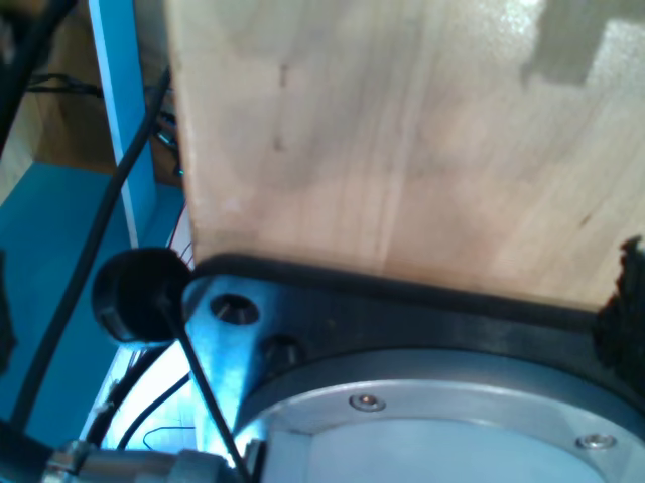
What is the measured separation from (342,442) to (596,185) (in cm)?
7.9

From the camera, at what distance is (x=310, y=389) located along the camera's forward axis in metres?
0.151

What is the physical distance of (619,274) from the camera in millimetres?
127

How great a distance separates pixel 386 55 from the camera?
0.099m

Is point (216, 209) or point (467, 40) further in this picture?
point (216, 209)

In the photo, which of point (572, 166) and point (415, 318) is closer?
point (572, 166)

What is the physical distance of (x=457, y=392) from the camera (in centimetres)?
13.9

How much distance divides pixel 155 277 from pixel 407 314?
0.205ft

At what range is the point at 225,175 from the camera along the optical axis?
0.122m

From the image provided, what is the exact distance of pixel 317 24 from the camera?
9.7 centimetres

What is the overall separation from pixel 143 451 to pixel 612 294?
0.123m

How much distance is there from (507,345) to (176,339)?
8.0 cm

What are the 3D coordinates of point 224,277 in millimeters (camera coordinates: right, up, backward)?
(-21, -7, -136)

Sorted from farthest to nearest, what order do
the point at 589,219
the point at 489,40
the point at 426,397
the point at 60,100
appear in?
1. the point at 60,100
2. the point at 426,397
3. the point at 589,219
4. the point at 489,40

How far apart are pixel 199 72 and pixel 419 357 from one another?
0.263 ft

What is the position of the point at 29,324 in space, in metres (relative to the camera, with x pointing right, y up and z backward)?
(-0.482, -0.131, -1.027)

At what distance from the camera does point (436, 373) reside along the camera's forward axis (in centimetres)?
14.0

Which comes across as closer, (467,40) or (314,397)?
(467,40)

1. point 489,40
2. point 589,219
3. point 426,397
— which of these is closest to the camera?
point 489,40

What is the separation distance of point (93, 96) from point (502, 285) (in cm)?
104.6

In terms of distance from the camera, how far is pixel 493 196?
11.6 cm

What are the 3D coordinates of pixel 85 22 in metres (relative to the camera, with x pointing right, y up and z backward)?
(-0.354, 0.336, -0.932)

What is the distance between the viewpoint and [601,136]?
10.4cm
